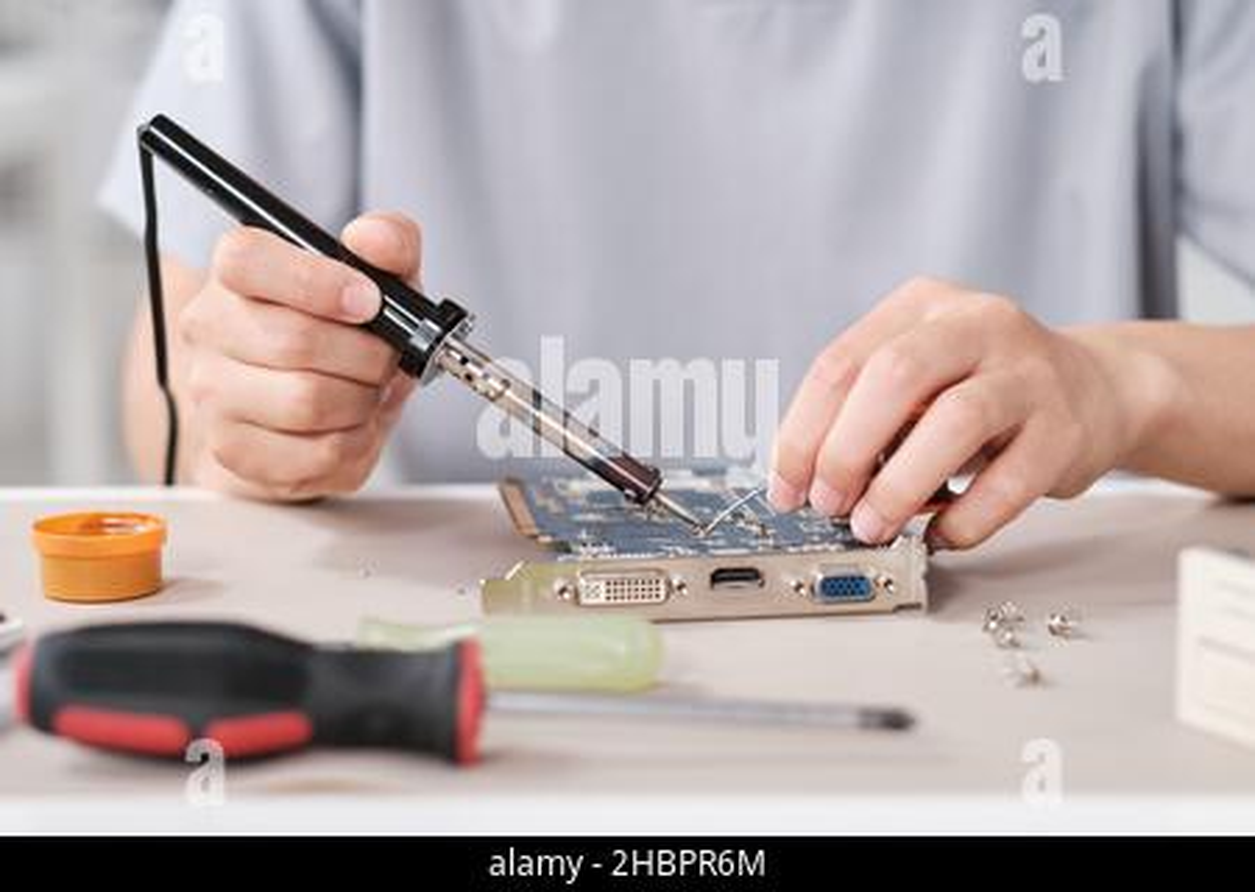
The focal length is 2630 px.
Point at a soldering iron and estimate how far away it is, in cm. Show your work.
Location: (397, 316)
Opposite edges: (140, 165), (698, 522)
Size in pixels = √((698 - 140)² + (522 - 165)²) = 662 px
True size ≈ 19.2 cm
Depth = focal length × true size / size in pixels = 2630 × 19.2 / 662 = 76.3 cm
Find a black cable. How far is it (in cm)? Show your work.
Location: (160, 316)
Opposite edges: (143, 146), (174, 483)
Size in pixels = √((174 - 143)² + (483 - 146)²) = 338 px
True size ≈ 11.2 cm
Depth = focal length × true size / size in pixels = 2630 × 11.2 / 338 = 87.1 cm
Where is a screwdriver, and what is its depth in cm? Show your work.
Location: (539, 650)
Opposite edges: (358, 634), (662, 659)
Size in pixels = √((662 - 358)² + (659 - 634)²) = 305 px
True size ≈ 7.4 cm
Depth = focal length × true size / size in pixels = 2630 × 7.4 / 305 = 63.8 cm
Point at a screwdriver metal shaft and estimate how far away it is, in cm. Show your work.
Location: (701, 709)
Opposite edges: (489, 703), (913, 720)
Size in pixels = √((913 - 489)² + (720 - 703)²) = 424 px
True size ≈ 9.9 cm
Depth = focal length × true size / size in pixels = 2630 × 9.9 / 424 = 61.4 cm
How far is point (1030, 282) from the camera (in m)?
1.08
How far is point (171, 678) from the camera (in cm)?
58.2
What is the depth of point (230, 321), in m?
0.81
